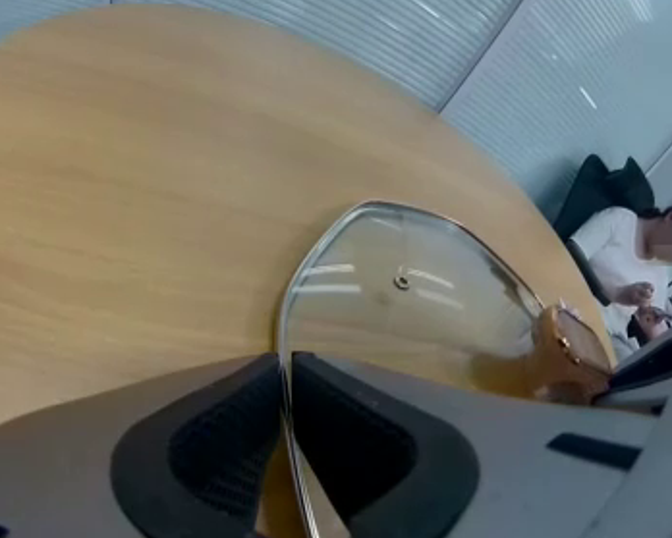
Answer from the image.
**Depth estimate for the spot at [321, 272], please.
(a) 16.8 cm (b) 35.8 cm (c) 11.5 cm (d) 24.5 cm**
(a)

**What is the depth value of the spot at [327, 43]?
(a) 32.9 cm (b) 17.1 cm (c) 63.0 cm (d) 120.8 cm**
(c)

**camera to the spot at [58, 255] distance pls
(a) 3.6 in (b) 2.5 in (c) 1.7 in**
(a)

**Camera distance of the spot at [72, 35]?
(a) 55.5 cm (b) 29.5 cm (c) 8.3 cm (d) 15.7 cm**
(d)

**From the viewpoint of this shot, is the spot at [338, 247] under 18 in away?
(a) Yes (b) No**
(a)

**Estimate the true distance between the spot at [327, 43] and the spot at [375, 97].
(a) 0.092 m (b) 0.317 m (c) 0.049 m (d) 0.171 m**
(b)

